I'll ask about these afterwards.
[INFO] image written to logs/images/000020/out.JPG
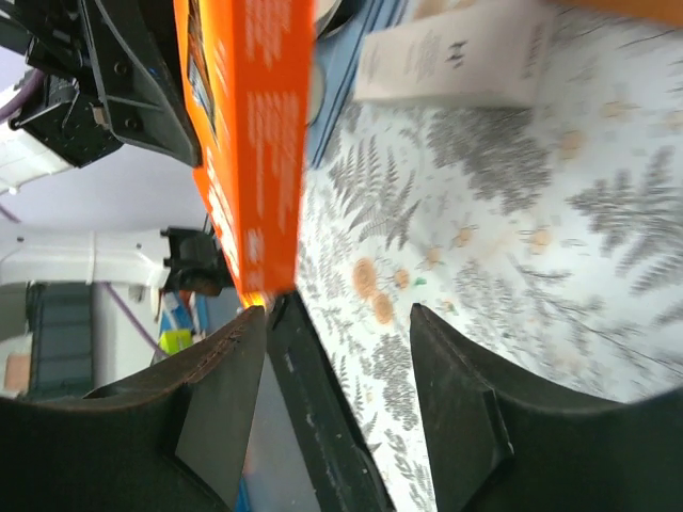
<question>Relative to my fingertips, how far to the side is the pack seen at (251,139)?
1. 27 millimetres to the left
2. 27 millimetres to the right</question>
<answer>1</answer>
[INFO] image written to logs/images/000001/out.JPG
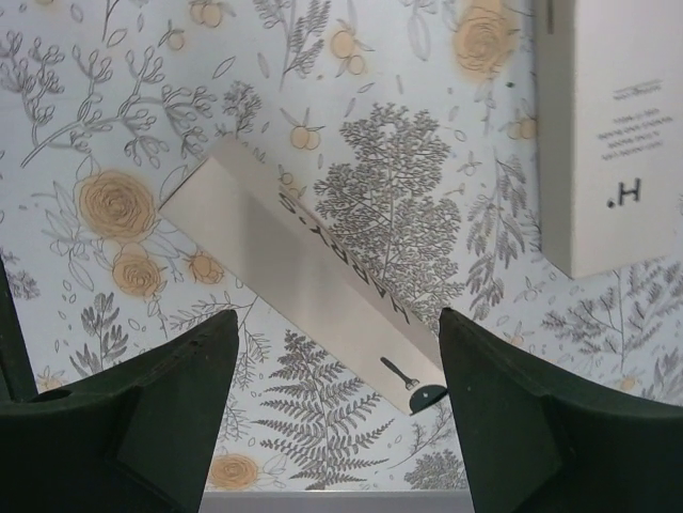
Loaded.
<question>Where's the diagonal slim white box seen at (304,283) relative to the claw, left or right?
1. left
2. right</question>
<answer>1</answer>
